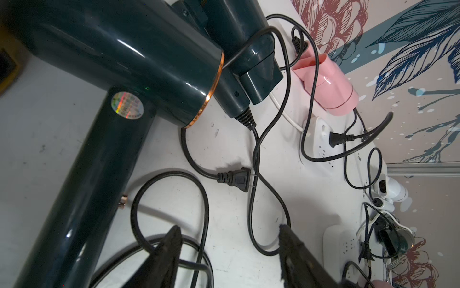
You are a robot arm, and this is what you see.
**Is the white power strip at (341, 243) closer to the left or right edge of the photo?**
Right

**A stop to keep the pink blow dryer from being shoved away by the gripper should go on which side of the pink blow dryer, right or left, in the camera's view?**
Right

**Which has less clearance from the photo's bottom edge, the white power strip or the pink blow dryer?**
The white power strip

**If the gripper moved sideways into the pink blow dryer, which side of the gripper, left or right, would lead into the contact, as the camera sees it?**
Right

**If one sentence says the white power strip is not left of centre and another says the white power strip is not right of centre, which sentence is wrong, the second or the first?**
The second

